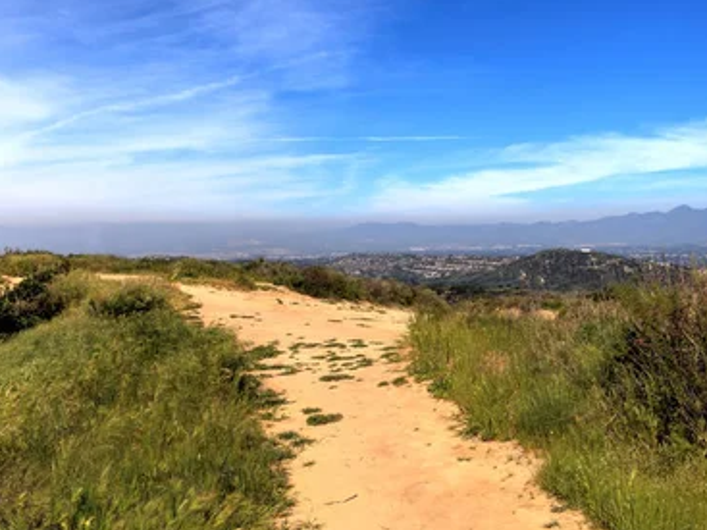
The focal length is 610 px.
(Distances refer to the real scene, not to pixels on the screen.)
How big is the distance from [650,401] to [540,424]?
50.5 inches

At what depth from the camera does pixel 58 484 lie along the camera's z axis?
16.8 ft

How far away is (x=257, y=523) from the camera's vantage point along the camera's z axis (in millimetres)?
5259

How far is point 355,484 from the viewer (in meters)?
6.58

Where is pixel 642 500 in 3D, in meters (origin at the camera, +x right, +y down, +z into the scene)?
(2.39, 1.94, 4.89)

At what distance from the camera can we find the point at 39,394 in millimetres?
8141

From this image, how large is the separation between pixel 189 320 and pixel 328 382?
6.68 meters

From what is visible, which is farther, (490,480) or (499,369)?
(499,369)

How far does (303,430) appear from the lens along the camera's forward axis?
27.9ft

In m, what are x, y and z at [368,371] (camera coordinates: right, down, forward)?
(0.32, 2.00, 11.55)

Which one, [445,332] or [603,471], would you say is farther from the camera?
[445,332]

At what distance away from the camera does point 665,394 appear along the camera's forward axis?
6.45 meters

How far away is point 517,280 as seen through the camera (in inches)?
1444

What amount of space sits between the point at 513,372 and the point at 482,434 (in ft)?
4.63

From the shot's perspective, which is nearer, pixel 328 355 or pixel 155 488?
pixel 155 488

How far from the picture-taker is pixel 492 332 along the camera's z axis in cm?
1110

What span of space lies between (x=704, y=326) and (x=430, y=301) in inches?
794

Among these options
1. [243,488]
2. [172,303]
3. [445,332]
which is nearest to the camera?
[243,488]

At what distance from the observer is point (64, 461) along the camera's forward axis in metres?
5.70

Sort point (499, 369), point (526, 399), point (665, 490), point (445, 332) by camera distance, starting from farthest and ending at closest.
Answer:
point (445, 332) → point (499, 369) → point (526, 399) → point (665, 490)

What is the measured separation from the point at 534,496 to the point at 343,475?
2123mm

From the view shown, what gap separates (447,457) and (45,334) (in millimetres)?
8579

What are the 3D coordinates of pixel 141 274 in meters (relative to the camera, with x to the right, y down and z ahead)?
(-8.87, 0.39, 26.61)
